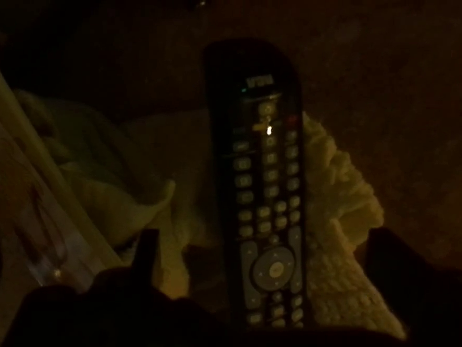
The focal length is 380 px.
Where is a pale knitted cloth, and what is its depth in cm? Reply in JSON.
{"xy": [348, 279], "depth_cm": 21.7}
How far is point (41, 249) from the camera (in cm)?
24.7
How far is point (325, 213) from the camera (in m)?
0.203
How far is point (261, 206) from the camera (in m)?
0.191
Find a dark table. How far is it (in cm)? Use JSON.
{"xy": [421, 105], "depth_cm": 19.7}
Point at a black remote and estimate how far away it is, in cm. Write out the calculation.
Location: (261, 173)
Edges: (216, 188), (305, 179)
Size in pixels = √((305 − 216)² + (188 − 179)²) = 89 px
True size ≈ 4.6 cm
Distance from the camera = focal length × true size / size in pixels = 380 × 4.6 / 89 = 19.6 cm
